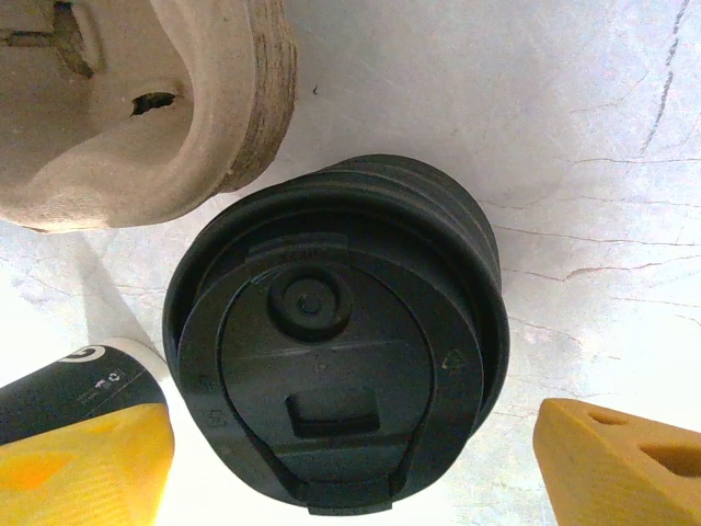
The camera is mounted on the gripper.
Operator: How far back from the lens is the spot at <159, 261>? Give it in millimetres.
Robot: About 208 millimetres.
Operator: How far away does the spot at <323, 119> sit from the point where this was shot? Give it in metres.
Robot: About 0.16 metres.
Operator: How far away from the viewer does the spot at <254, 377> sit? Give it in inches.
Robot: About 4 inches.
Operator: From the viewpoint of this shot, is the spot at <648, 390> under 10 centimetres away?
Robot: No.
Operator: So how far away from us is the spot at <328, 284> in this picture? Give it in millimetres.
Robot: About 91 millimetres.
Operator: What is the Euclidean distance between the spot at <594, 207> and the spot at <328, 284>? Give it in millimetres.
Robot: About 105 millimetres.
